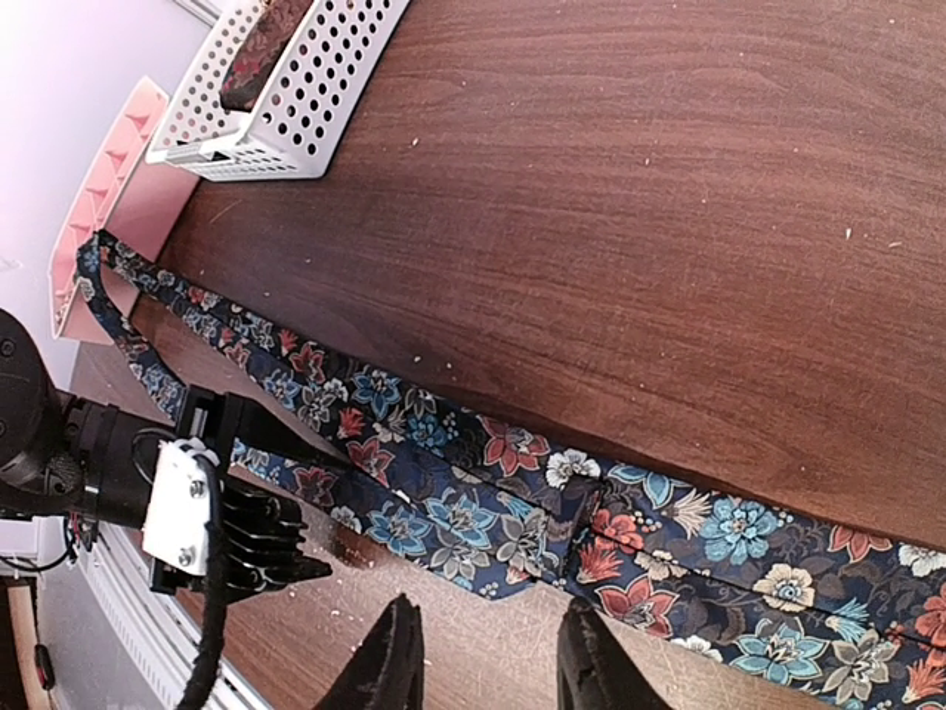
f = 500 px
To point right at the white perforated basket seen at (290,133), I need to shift 5 in left and 4 in up.
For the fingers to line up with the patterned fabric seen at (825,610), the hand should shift 5 in right.
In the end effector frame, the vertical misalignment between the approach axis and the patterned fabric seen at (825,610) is 3 in down.
